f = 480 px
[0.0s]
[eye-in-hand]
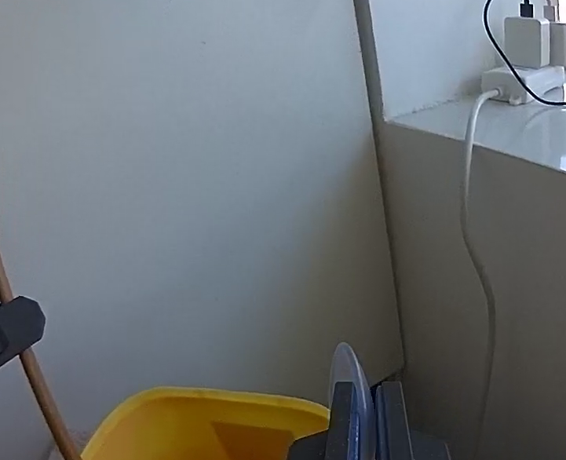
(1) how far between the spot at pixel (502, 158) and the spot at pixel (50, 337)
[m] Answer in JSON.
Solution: {"result_m": 0.382}
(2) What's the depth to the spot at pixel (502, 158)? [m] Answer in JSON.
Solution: {"result_m": 0.316}
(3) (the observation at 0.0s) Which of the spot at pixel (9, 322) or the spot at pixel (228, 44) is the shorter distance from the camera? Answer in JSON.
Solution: {"result": "spot at pixel (9, 322)"}
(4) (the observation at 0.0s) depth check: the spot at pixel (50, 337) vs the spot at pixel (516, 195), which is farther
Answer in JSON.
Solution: {"result": "spot at pixel (50, 337)"}
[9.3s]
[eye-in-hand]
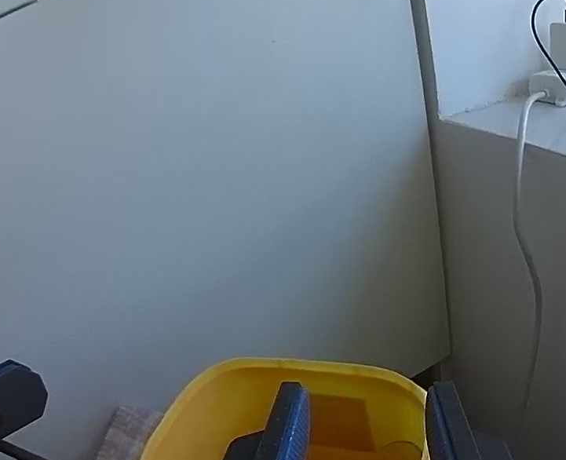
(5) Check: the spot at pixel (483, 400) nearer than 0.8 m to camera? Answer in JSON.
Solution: {"result": true}
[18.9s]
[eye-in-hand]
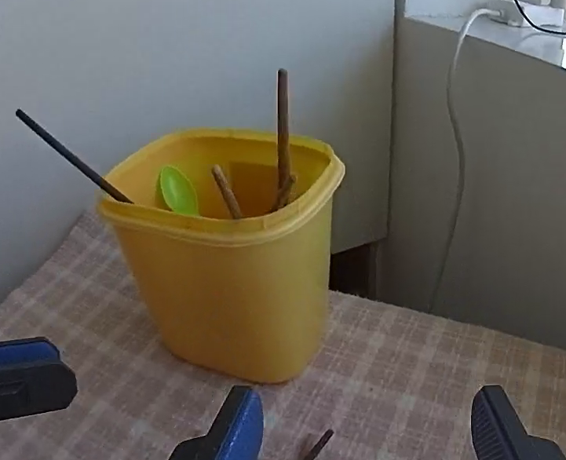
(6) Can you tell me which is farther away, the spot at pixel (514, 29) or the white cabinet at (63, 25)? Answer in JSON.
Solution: {"result": "spot at pixel (514, 29)"}
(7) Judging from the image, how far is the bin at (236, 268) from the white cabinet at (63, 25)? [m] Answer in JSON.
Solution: {"result_m": 0.324}
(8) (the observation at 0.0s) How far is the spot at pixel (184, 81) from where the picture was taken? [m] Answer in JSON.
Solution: {"result_m": 0.357}
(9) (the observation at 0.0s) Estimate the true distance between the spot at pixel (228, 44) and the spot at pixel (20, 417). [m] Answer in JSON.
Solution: {"result_m": 0.366}
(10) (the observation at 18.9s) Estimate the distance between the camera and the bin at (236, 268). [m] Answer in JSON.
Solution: {"result_m": 0.259}
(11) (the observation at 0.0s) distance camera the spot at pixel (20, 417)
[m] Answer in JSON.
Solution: {"result_m": 0.372}
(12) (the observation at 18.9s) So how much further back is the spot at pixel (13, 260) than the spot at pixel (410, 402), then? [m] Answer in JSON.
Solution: {"result_m": 0.200}
